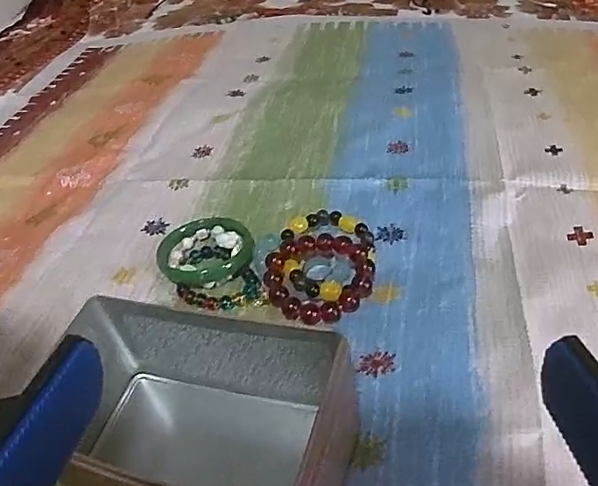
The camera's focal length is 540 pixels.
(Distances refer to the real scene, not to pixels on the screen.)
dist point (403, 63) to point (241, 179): 28 centimetres
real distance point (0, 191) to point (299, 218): 35 centimetres
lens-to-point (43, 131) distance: 62 centimetres
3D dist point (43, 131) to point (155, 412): 47 centimetres
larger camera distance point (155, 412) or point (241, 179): Point (241, 179)
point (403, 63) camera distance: 62 centimetres
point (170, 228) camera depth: 43 centimetres
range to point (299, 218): 40 centimetres
